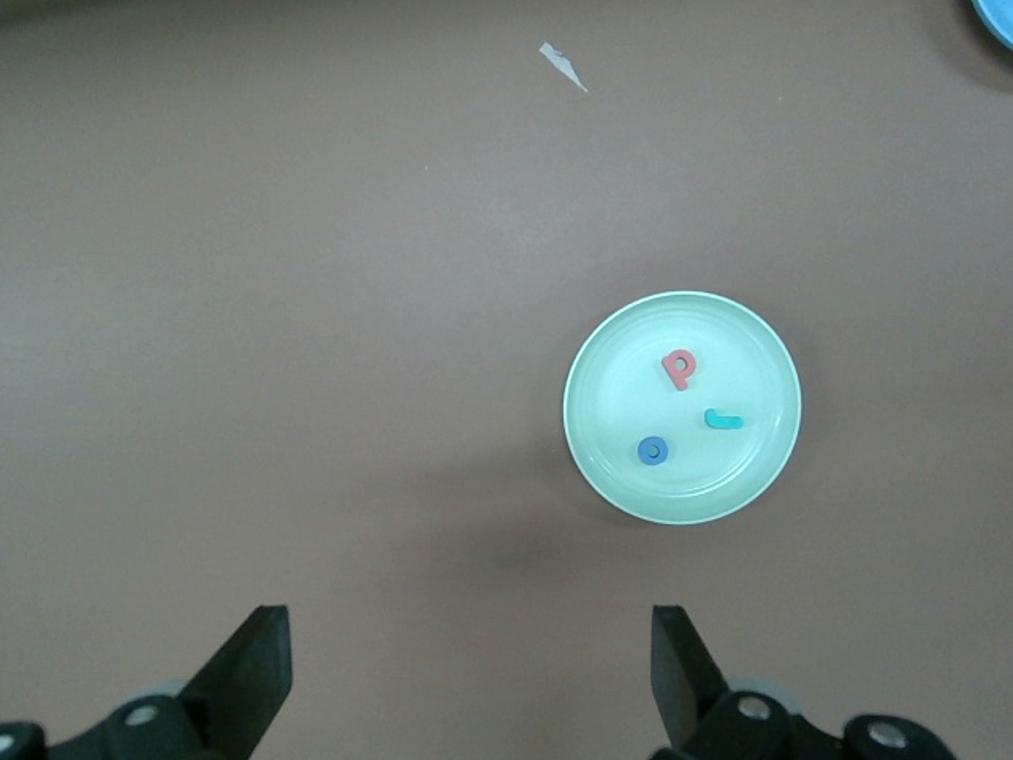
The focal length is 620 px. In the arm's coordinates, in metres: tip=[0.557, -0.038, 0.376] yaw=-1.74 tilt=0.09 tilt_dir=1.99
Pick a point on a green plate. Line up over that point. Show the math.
Green plate: at (684, 395)
Spot straight below the gripper: (531, 398)
Error right in the image: about 0.133 m
Error up in the image: about 0.003 m
Image right, in the arm's axes = (cos(yaw), sin(yaw)) = (cos(-1.74), sin(-1.74)) = (-0.168, -0.986)
Image up, in the arm's axes = (-sin(yaw), cos(yaw)) = (0.986, -0.168)
Move = error right * image right + error up * image up = 0.133 * (-0.168, -0.986) + 0.003 * (0.986, -0.168) = (-0.019, -0.132) m
Goal = tip + move = (0.557, -0.038) + (-0.019, -0.132) = (0.538, -0.170) m
Distance to move = sqrt((-0.019)^2 + (-0.132)^2) = 0.133 m
Already lined up (within 0.02 m)? 0.133 >= 0.02, so no
